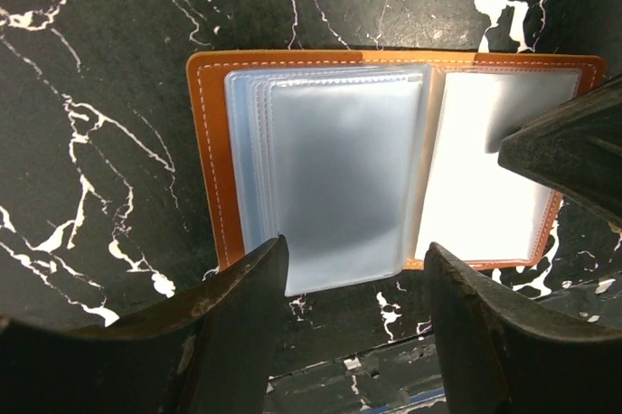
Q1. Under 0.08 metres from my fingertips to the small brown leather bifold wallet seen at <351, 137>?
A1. yes

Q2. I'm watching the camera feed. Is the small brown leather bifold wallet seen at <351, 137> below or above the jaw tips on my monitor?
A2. above

